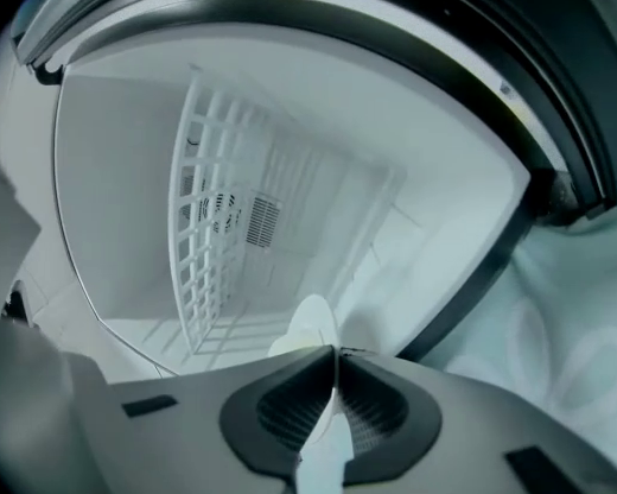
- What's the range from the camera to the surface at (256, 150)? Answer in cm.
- about 24.9 centimetres
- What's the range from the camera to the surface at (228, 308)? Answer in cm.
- about 34.0 centimetres
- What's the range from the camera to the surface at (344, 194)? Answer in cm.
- about 27.0 centimetres
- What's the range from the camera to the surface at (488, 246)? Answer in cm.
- about 7.5 centimetres
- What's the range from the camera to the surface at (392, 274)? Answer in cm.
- about 16.5 centimetres
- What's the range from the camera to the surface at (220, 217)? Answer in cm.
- about 21.6 centimetres
